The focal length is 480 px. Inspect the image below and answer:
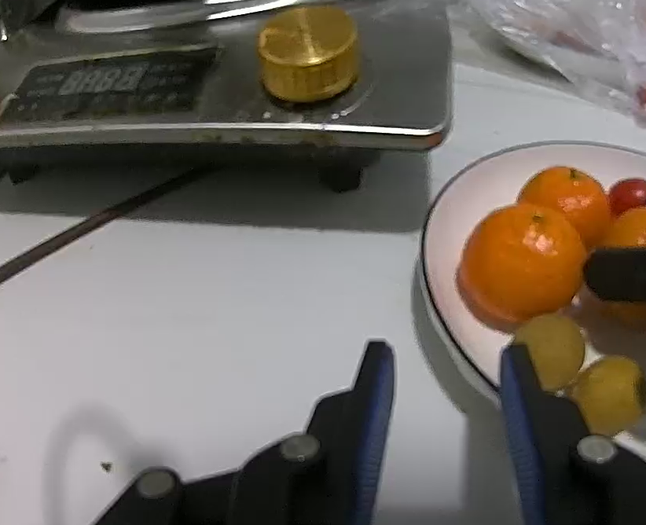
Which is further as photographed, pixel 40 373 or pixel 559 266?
pixel 40 373

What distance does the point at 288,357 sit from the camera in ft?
0.582

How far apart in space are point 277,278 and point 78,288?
0.100 m

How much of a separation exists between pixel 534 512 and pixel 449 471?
7.5 centimetres

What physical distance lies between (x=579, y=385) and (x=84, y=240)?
0.774 feet

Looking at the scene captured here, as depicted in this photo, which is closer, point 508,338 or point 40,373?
point 508,338

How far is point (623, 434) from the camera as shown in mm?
123

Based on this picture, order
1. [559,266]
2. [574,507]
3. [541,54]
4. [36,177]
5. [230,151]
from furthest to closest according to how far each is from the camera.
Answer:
[541,54]
[36,177]
[230,151]
[559,266]
[574,507]

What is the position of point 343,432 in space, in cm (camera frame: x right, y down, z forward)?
(0.3, 3.3, 9.0)

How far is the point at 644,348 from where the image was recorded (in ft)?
0.496

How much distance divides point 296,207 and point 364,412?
159 millimetres

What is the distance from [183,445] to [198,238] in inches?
4.15

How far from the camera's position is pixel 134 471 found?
0.480ft

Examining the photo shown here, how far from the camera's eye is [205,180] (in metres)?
0.263

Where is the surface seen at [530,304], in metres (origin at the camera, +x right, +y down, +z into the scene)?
(0.068, 0.014, 0.148)

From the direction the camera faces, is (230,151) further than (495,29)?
No

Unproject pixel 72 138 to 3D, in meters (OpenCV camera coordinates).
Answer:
(-0.118, -0.053, 0.195)

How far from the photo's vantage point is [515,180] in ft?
0.673

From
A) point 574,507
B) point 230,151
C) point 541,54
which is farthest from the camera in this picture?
point 541,54

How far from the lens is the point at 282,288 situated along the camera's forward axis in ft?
0.666

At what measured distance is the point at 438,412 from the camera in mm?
155

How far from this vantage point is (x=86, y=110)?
0.646 feet

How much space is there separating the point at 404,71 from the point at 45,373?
0.642ft
